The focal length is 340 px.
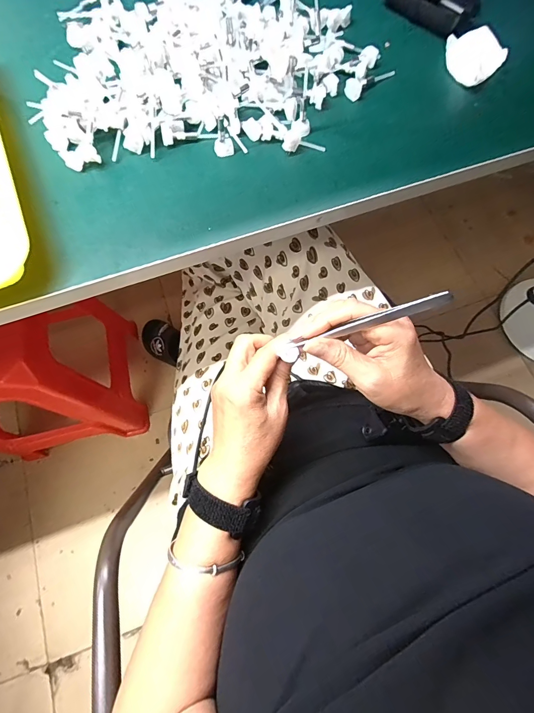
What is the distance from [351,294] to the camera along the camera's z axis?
17.53 inches

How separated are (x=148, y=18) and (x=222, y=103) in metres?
0.168

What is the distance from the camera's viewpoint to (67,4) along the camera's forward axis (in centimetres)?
41.0

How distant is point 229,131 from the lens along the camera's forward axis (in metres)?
0.343

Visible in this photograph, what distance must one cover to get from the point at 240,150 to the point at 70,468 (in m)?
0.946

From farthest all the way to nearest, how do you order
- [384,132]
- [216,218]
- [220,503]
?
[384,132]
[216,218]
[220,503]

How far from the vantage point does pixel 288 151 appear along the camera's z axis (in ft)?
1.124

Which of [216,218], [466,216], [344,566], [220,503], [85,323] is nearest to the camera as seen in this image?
[344,566]

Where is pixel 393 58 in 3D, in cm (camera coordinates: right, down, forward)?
(14.5, -34.1, 38.5)

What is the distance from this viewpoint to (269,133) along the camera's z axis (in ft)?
1.127

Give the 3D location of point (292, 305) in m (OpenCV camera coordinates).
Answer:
(0.034, -0.067, 0.447)

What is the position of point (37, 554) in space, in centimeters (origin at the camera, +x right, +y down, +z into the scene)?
(-59.9, 51.6, 87.9)

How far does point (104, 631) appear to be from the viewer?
12.41 inches

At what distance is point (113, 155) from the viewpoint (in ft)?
1.098

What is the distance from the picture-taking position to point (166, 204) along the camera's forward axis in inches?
12.82

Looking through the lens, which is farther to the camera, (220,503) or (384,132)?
(384,132)

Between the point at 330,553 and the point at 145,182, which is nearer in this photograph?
the point at 330,553

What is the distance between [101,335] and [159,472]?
17.15 inches

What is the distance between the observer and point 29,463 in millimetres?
932

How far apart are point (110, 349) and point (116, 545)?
23.20 inches

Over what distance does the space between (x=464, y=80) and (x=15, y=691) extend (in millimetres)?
1432

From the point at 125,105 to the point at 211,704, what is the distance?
52.2 cm
